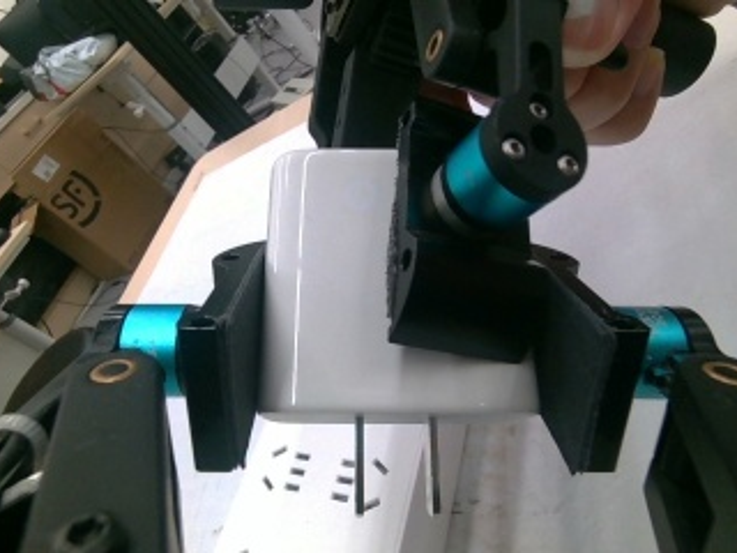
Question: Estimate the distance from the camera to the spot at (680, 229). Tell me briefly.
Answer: Approximately 21.2 centimetres.

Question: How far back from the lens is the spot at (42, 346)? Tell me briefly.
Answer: Close to 166.2 centimetres.

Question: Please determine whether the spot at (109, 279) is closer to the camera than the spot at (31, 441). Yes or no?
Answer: no

